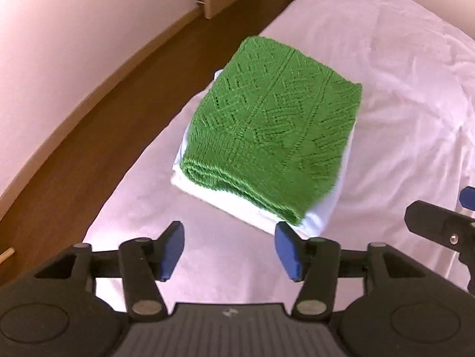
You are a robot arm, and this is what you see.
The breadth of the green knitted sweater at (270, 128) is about 20.2 centimeters.
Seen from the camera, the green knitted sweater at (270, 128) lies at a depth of 34.9 centimeters.
